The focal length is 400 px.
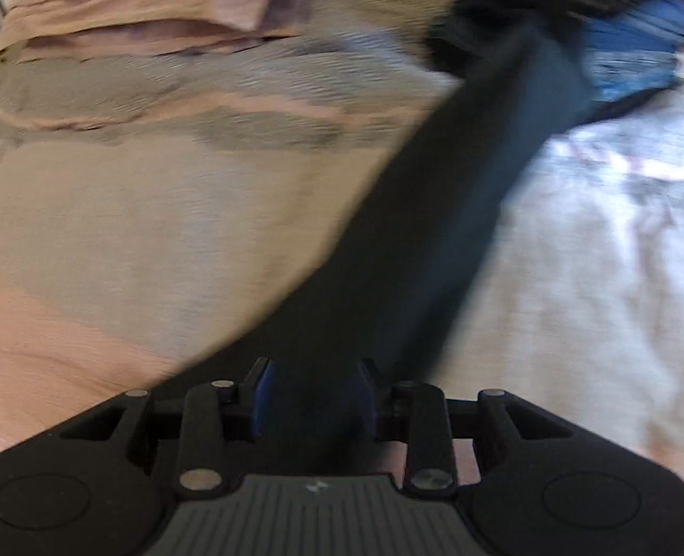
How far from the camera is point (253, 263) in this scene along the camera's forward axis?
27.7cm

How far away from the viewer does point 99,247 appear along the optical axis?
300mm

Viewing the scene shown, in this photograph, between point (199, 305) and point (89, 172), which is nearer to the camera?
point (199, 305)

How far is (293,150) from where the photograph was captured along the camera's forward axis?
1.097ft

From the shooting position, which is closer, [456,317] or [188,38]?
[456,317]

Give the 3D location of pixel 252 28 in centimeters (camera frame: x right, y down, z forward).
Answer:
(-10.7, -31.2, 41.9)

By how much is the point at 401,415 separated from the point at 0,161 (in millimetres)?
650

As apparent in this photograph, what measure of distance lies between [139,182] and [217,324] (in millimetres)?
183

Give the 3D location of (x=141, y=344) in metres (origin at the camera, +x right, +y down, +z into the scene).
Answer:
(-0.138, 0.046, 0.250)

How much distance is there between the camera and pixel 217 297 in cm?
26.5

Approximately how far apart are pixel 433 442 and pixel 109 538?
6.3cm

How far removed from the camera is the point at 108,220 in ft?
1.036

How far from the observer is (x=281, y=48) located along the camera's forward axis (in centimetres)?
42.3

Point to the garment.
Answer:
(429, 229)

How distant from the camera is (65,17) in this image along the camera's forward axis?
1.440ft

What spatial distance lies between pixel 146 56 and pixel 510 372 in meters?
0.602

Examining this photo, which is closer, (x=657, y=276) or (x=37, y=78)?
(x=657, y=276)

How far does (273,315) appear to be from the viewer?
24.5cm
